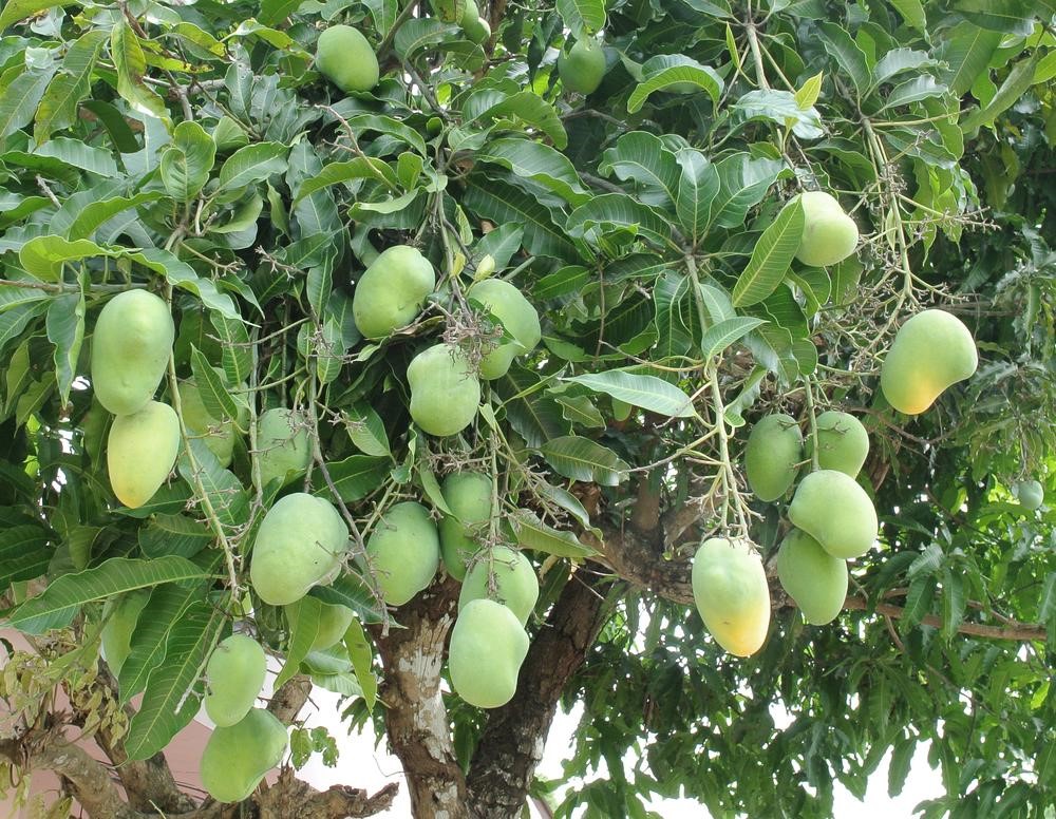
**Question:** I need the width of the green mango located at [131, 350]. Tell me briefly.
**Answer:** Roughly 0.07 meters.

**Question:** Sanity check: how long is the mango leaf located at [175, 682] really? Tell me briefly.
**Answer:** 0.17 meters end to end.

**Question:** How long is the green mango located at [131, 350] at its longest point? Answer in a sentence.
**Answer:** That's around 0.12 meters.

**Question:** How far is it from the green mango located at [131, 350] over to the mango leaf located at [175, 682]? Tell me briefly.
**Answer:** Best guess: 0.36 meters.

